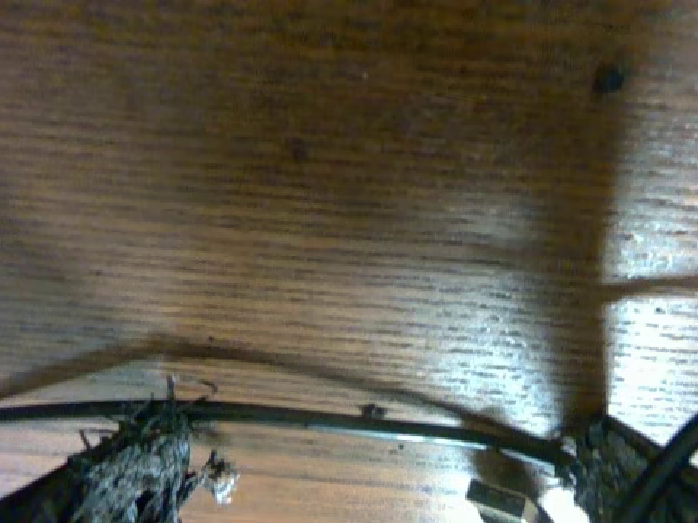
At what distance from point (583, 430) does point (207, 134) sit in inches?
3.48

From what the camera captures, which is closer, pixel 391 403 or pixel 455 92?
pixel 455 92

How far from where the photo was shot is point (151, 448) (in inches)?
3.23

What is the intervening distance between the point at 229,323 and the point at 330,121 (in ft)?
0.14

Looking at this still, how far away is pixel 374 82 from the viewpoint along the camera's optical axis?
60 millimetres

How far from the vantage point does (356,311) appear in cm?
8.2

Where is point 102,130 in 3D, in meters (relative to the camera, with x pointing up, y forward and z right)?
(0.018, 0.067, -0.034)

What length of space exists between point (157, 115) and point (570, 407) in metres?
0.09

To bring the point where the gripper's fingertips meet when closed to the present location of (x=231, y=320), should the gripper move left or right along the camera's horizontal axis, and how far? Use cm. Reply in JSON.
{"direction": "left", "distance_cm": 2.8}

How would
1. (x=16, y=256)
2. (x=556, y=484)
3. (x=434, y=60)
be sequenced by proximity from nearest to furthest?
(x=434, y=60)
(x=16, y=256)
(x=556, y=484)

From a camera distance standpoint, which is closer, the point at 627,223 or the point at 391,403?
the point at 627,223

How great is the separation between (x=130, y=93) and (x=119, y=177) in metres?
0.01

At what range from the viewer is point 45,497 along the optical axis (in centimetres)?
6.2

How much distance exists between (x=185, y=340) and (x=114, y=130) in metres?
0.04

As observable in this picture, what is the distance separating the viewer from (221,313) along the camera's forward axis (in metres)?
0.08

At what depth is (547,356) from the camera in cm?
8.4

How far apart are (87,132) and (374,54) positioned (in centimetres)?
4.1

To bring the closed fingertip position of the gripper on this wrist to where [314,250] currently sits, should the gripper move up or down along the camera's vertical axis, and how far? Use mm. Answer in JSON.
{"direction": "up", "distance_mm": 36}

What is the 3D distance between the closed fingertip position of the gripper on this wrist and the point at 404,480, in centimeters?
2.3

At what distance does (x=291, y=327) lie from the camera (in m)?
0.09

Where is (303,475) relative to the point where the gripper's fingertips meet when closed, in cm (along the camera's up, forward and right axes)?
(-1.5, 1.6, -1.8)

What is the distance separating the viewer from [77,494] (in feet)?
0.21

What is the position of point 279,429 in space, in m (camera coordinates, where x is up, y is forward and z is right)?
(-0.036, 0.102, -0.014)

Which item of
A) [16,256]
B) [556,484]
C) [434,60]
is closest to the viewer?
[434,60]

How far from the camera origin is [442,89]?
0.196 feet

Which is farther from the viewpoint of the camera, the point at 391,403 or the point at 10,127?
the point at 391,403

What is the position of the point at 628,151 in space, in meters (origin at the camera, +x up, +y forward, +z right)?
(0.015, 0.062, 0.039)
